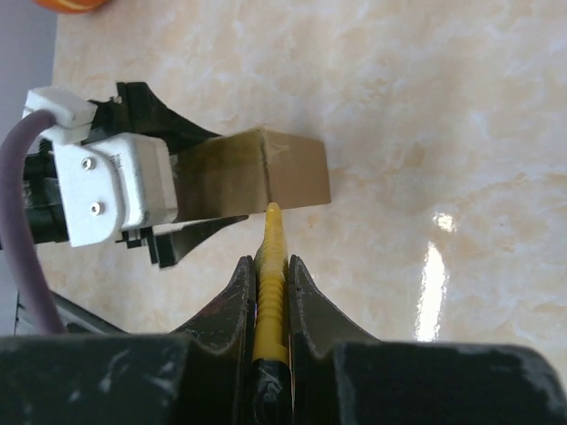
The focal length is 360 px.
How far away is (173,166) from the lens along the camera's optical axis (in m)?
0.306

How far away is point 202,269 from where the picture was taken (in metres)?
0.436

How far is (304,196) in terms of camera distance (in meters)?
0.301

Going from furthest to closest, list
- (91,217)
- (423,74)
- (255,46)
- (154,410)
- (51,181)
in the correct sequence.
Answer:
(255,46), (423,74), (51,181), (91,217), (154,410)

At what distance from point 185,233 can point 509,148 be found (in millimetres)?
244

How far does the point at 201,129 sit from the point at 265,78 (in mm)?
141

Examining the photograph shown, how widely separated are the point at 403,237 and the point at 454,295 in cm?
6.1

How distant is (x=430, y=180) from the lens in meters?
0.293

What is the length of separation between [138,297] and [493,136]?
47.0 cm

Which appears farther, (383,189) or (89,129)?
(383,189)

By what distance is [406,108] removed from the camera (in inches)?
12.01

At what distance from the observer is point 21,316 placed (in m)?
0.708

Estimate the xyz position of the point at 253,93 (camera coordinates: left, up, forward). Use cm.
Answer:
(3.3, 13.2, 39.8)

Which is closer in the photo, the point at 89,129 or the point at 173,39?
the point at 89,129

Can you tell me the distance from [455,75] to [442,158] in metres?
0.067

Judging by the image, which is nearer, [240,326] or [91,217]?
[240,326]

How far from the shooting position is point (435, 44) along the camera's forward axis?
294 mm

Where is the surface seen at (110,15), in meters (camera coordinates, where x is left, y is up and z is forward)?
(0.273, 0.310, 0.562)

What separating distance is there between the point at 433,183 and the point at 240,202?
157 millimetres

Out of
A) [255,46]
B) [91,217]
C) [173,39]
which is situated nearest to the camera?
[91,217]

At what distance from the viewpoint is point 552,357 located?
0.244 m

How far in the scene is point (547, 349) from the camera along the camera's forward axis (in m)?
0.246

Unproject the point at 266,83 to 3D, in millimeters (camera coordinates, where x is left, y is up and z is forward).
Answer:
(19, 140, 389)
